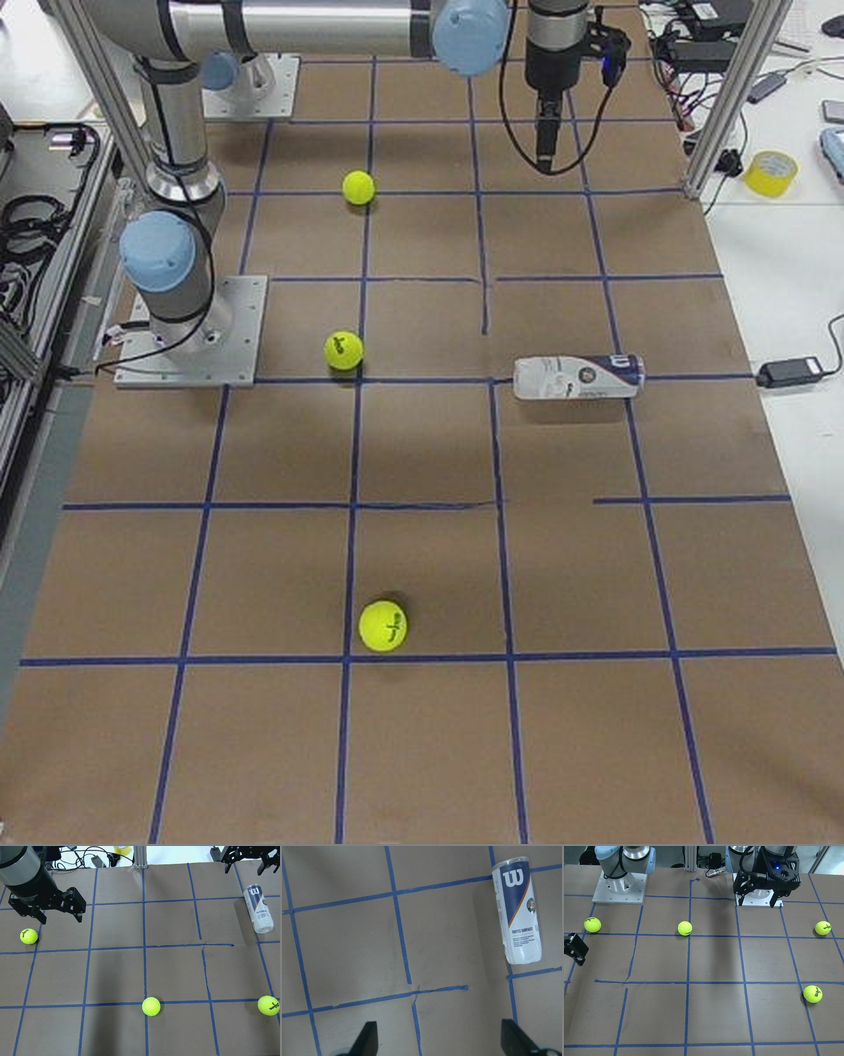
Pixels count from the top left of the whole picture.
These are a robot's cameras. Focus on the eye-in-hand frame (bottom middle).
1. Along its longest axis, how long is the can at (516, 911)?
Somewhere around 21.7 cm.
